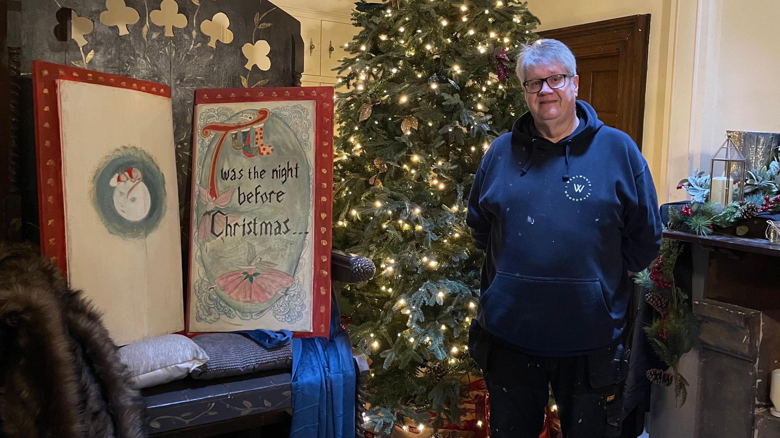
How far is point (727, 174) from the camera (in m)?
1.93
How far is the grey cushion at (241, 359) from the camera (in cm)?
159.5
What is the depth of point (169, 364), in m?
1.47
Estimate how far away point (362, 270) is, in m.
1.73
